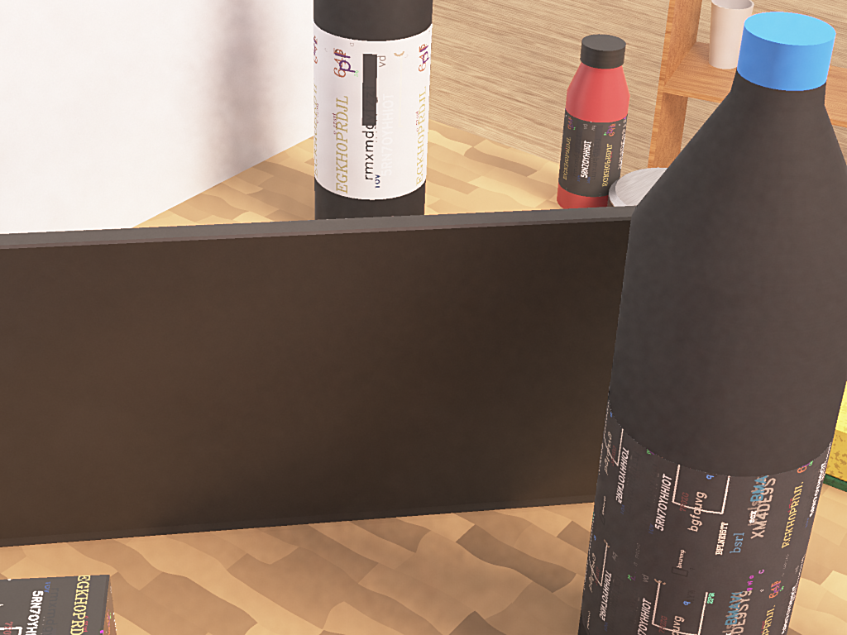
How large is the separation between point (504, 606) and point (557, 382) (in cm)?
11.3

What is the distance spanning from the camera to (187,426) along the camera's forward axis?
646mm

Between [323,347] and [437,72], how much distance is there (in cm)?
248.2

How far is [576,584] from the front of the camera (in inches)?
27.35

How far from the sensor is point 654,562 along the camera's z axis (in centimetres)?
55.6

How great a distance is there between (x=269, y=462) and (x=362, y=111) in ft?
0.995

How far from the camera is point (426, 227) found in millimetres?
566

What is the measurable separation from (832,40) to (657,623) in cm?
24.0

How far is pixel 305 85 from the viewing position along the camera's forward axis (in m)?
1.077

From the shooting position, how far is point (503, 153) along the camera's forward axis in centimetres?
109.2

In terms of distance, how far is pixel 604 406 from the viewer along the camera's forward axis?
2.229 ft

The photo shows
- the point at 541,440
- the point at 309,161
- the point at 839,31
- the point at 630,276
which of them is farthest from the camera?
the point at 839,31

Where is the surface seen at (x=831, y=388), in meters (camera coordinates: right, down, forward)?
(0.148, 0.026, 0.515)

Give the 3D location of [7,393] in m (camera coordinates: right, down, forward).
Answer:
(-0.178, 0.032, 0.610)

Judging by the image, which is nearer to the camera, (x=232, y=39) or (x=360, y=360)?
(x=360, y=360)

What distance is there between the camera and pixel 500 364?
642 millimetres

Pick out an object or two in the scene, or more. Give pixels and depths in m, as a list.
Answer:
- laptop (303, 370): 0.626 m

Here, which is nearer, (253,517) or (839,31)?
(253,517)
